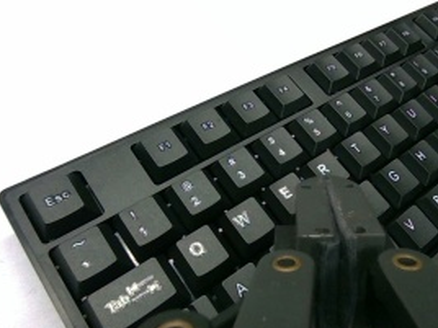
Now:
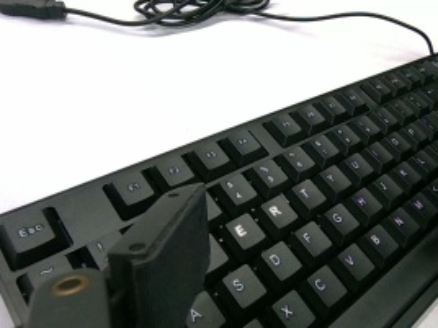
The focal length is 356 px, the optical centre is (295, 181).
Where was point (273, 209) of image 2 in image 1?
[321, 167]
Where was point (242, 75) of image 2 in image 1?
[275, 12]
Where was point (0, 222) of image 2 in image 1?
[25, 190]
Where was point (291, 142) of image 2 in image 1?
[338, 89]
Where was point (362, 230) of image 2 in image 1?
[421, 190]
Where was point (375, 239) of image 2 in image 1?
[437, 199]
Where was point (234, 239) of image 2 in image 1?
[279, 202]
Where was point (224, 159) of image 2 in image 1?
[263, 110]
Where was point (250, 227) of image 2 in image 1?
[297, 189]
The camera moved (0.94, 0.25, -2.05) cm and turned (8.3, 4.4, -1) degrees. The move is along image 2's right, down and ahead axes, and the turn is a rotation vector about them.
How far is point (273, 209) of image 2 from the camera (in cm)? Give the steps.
In image 1: (321, 167)
Lens distortion: small
Without the rotation = (321, 167) rotated by (-8.3, -4.4, 1) degrees = (293, 219)
Disparity in x = 293 - 273 = 20 px
Pixels from centre = 293 - 295 = -2 px
Depth = (focal length * move right - pixels from centre * move ahead) / disparity = (356 * 0.94 - (-2) * (-2.05)) / 20 = (334.64 - 4.1) / 20 = 330.54 / 20 = 16.5 cm
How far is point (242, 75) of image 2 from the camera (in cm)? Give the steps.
In image 1: (275, 12)
Lens distortion: small
Without the rotation = (275, 12) rotated by (-8.3, -4.4, 1) degrees = (252, 70)
Disparity in x = 252 - 242 = 10 px
Pixels from centre = 252 - 295 = -43 px
Depth = (focal length * move right - pixels from centre * move ahead) / disparity = (356 * 0.94 - (-43) * (-2.05)) / 10 = (334.64 - 88.15) / 10 = 246.49 / 10 = 24.6 cm
